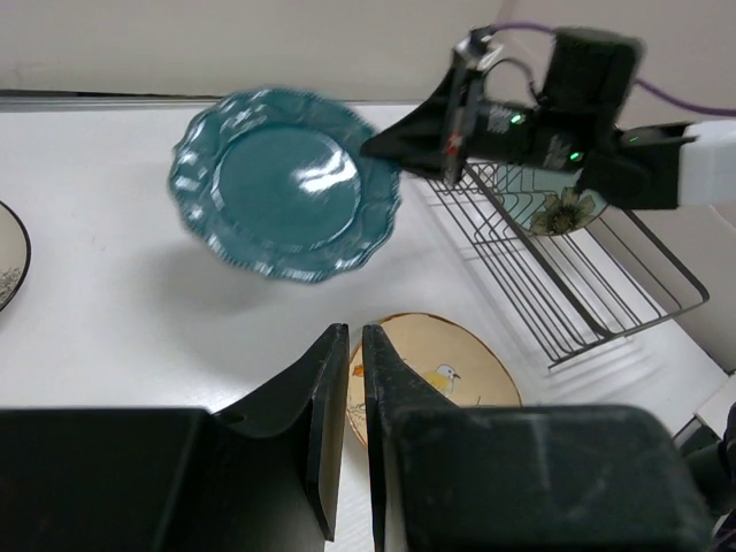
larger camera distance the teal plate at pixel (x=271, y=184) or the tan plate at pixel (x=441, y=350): The tan plate.
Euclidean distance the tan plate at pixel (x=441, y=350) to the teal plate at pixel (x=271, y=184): 256 mm.
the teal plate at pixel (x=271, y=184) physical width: 196 mm.
